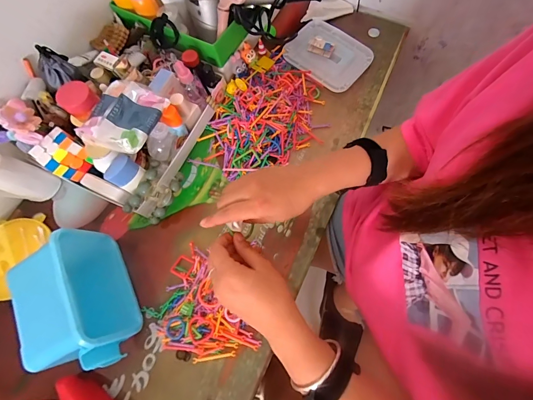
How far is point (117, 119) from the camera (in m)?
0.46
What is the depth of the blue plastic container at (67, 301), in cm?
46.4
